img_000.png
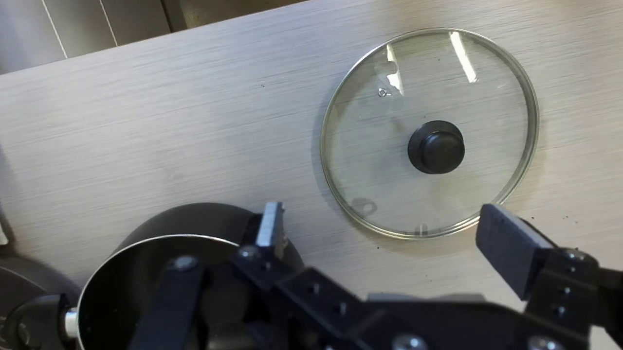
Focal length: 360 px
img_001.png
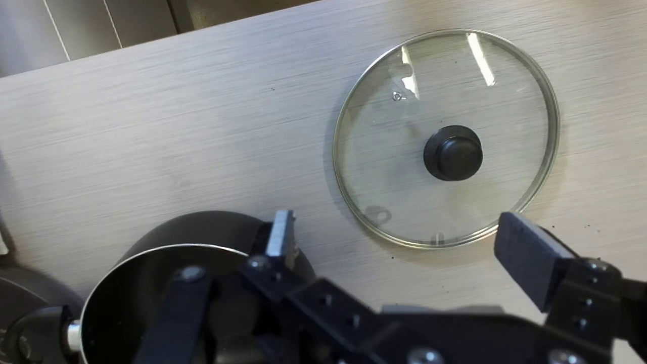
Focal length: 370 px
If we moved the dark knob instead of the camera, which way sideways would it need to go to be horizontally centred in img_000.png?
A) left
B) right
A) left
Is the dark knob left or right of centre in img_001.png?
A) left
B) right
B) right
